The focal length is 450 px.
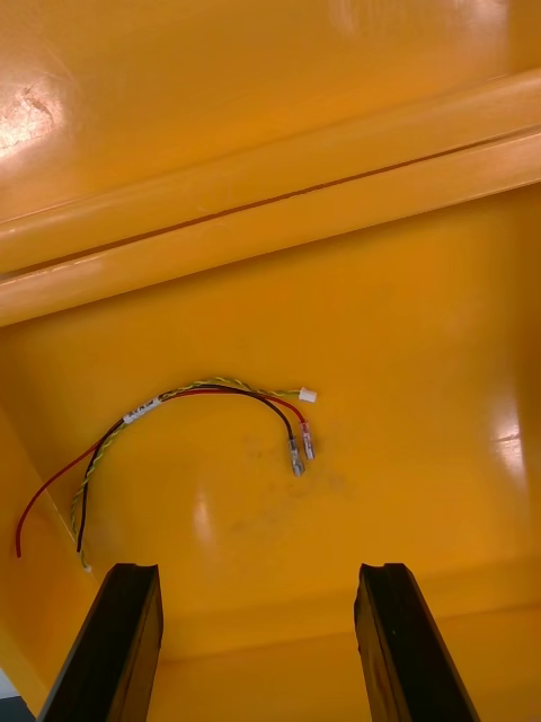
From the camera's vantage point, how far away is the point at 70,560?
275 millimetres

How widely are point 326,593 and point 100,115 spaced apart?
0.978 feet

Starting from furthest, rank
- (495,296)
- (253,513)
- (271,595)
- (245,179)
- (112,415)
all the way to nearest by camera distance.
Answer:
(271,595) > (253,513) > (112,415) > (495,296) > (245,179)

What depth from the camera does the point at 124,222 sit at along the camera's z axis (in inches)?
5.65

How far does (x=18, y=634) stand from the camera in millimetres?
217

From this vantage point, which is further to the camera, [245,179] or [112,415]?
[112,415]

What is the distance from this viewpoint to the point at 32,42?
0.587 feet

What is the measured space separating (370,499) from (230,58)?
0.23 metres

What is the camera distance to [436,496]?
10.18 inches

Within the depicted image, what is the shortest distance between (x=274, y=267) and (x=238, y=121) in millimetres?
64

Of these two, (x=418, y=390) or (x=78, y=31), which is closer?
(x=78, y=31)

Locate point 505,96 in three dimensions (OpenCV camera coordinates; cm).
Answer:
(7.1, -7.7, 12.7)

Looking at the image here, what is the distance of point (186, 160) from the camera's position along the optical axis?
0.19 m

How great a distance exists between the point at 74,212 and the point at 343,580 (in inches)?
10.32

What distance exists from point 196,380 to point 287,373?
4.8cm

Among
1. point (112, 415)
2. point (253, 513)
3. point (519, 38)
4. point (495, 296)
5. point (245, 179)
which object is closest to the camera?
point (245, 179)

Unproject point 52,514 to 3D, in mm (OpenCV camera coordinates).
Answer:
(-124, 92, 263)

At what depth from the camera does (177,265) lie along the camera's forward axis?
148 millimetres

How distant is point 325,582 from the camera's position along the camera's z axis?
28.6 cm

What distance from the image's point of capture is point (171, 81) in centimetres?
18.3

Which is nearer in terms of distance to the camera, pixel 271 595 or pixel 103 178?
pixel 103 178

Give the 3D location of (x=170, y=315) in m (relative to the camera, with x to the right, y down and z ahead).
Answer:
(-0.045, -0.023, 0.221)
